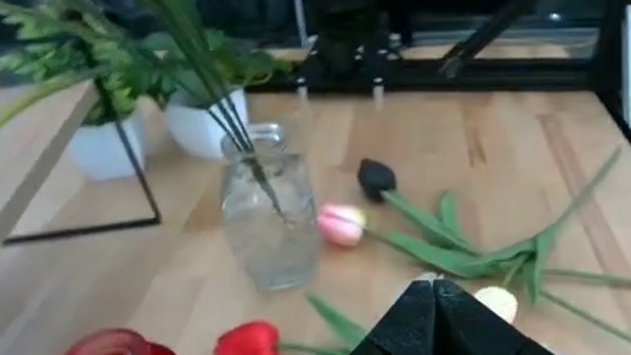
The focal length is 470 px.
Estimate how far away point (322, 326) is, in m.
0.354
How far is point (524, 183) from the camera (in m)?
0.488
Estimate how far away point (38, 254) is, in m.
0.426
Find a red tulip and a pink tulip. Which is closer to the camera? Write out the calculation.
Red tulip: at (247, 348), depth ≈ 31.2 cm
Pink tulip: at (341, 224), depth ≈ 40.5 cm
Depths: 31.2 < 40.5
Closer: red tulip
